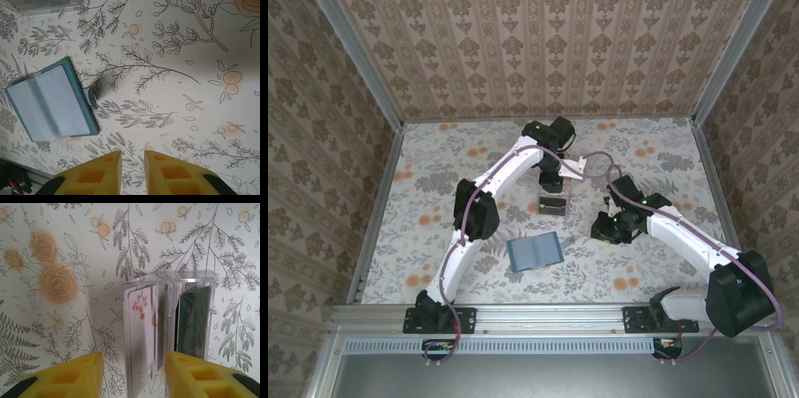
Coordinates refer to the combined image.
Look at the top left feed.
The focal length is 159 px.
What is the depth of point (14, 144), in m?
0.343
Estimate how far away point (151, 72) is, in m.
0.154
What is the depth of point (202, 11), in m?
0.120
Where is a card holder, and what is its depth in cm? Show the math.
Position in the image: (48, 103)
Edges: (36, 73), (67, 136)
Size in the image = √((67 - 36)² + (136 - 73)²) = 70 px
True size ≈ 10.1 cm
Distance = focal length × true size / size in the image = 159 × 10.1 / 70 = 22.9 cm
